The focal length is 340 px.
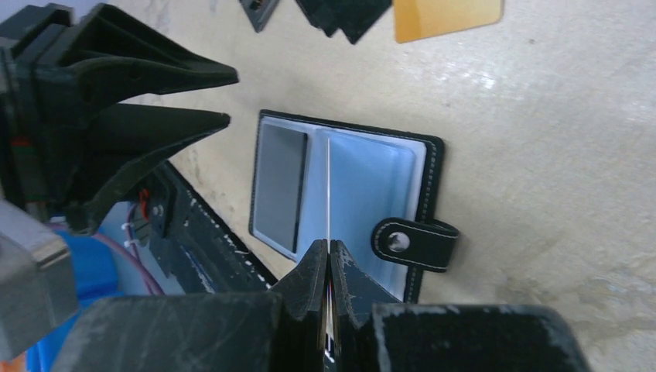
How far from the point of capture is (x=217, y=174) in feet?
1.059

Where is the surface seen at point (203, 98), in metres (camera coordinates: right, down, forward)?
(-0.129, -0.091, 0.330)

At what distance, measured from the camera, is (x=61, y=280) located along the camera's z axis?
0.105 meters

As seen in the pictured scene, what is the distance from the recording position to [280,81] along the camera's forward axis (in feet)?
0.816

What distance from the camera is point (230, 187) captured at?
0.310 meters

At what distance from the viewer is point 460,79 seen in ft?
0.521

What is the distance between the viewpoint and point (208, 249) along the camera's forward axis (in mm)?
339

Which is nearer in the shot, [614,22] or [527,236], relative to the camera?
[614,22]

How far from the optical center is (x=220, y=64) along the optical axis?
0.215 metres

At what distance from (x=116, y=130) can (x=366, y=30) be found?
0.507ft

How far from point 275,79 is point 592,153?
0.203 m

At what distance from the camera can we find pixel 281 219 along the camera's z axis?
246 mm

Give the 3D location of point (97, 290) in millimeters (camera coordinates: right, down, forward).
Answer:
(-374, 157, 525)

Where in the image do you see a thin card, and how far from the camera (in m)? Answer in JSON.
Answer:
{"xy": [328, 190], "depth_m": 0.209}

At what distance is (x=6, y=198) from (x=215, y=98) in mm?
202

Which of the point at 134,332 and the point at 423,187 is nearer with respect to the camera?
the point at 134,332

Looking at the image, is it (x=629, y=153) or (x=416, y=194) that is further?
(x=416, y=194)

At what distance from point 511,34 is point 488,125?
0.039 meters
